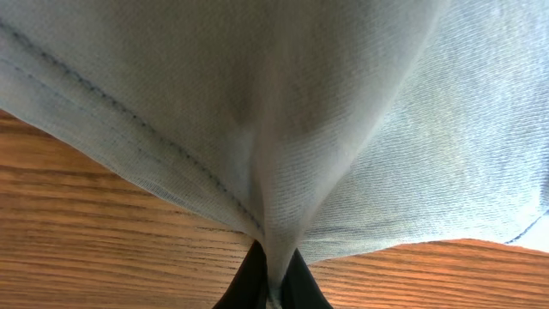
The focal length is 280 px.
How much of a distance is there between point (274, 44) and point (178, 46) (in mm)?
21

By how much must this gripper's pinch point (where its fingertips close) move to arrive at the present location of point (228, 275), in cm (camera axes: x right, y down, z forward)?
(-1.7, 1.1, 0.9)

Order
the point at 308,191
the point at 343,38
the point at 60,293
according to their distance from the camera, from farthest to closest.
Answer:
1. the point at 60,293
2. the point at 308,191
3. the point at 343,38

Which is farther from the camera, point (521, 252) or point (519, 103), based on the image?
point (521, 252)

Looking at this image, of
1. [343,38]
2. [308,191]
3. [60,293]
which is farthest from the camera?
[60,293]

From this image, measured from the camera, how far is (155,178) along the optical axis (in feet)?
0.26

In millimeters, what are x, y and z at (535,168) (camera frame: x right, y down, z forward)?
(76, 4, 80)

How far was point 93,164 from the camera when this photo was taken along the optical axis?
0.08 meters

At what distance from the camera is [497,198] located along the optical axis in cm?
8.6

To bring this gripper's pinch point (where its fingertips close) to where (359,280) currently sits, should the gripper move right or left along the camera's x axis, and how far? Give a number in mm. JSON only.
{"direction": "right", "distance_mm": 33}

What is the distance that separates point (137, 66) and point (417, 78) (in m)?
0.07

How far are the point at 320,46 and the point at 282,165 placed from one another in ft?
0.10

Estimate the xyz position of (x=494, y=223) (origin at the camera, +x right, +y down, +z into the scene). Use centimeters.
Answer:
(7.2, 2.2, 9.1)

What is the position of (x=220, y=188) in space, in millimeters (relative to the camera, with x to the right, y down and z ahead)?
(-16, 10, 81)

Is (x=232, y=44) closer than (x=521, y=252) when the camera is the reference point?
Yes

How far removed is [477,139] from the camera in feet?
0.25

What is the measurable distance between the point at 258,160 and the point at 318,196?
2.2 centimetres

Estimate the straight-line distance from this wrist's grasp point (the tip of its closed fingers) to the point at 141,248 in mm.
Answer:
45

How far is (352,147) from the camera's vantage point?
75 mm

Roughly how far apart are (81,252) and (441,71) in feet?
0.41

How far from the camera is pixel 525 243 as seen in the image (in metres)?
0.10

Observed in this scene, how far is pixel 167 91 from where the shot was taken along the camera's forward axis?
0.07 m

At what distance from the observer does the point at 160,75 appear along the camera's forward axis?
0.07m

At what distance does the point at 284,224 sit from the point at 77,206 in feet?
0.21

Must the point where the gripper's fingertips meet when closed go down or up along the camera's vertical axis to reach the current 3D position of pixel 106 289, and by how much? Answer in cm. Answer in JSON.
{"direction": "down", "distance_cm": 1.9}

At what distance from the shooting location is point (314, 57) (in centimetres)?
6.2

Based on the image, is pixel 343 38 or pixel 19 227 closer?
pixel 343 38
